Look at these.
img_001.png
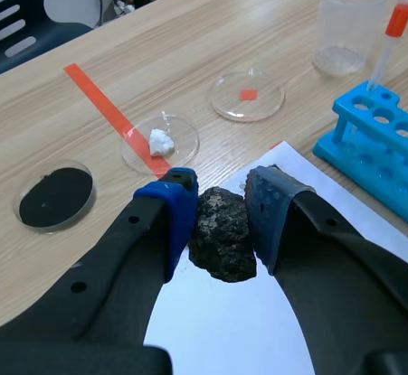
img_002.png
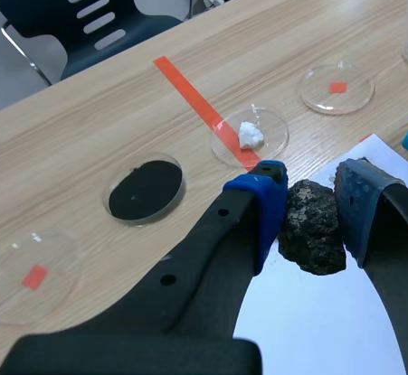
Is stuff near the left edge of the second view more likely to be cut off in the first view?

Yes.

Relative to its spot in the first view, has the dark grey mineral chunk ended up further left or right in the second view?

Right.

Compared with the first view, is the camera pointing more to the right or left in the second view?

Left.

